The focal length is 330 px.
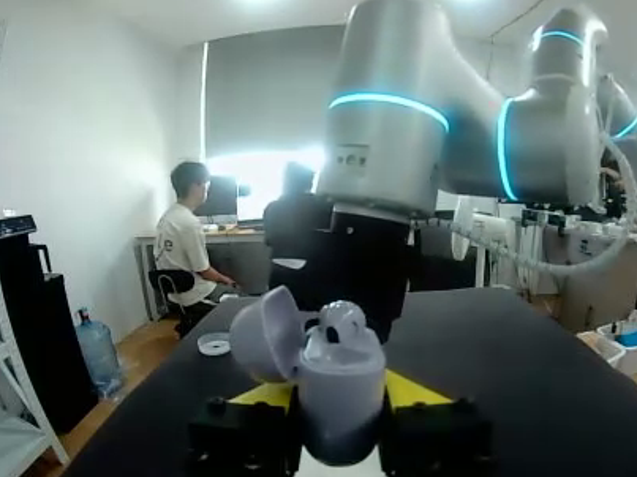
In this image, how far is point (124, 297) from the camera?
2.13 m

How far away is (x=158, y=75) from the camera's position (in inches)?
97.07

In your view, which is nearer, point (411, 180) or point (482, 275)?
point (411, 180)

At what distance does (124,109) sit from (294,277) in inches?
100.39

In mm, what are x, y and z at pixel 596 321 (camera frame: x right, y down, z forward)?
(1595, 472, 1375)

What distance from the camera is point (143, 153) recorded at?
2.38 metres

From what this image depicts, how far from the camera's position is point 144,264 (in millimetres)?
2373

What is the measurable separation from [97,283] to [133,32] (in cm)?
196.0

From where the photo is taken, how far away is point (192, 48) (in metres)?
2.70

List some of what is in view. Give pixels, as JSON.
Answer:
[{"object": "earbud case", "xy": [334, 376]}]

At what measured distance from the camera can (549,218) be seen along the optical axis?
1.84 metres

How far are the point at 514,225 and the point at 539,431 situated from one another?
100.74 inches

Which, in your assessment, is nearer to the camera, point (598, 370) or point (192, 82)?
point (598, 370)

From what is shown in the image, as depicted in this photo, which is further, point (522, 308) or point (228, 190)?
point (228, 190)

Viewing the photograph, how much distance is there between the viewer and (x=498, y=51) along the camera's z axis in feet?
8.04

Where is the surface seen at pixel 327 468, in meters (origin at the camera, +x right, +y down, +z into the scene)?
(0.005, 0.203, 0.243)

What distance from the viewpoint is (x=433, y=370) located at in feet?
1.33

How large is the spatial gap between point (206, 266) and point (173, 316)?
1185 mm
